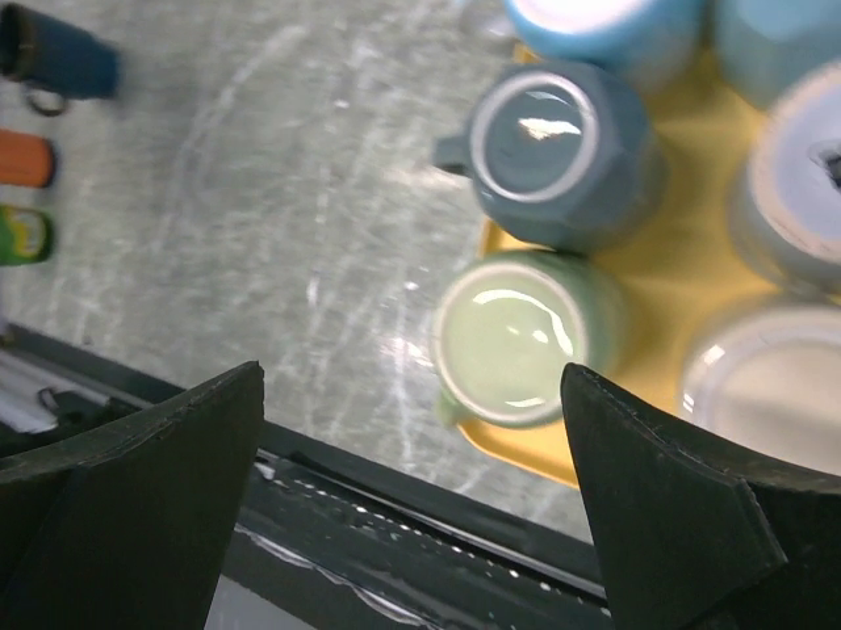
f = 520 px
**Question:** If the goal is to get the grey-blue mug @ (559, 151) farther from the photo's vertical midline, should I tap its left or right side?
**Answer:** Left

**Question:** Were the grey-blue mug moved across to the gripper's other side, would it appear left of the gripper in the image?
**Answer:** Yes

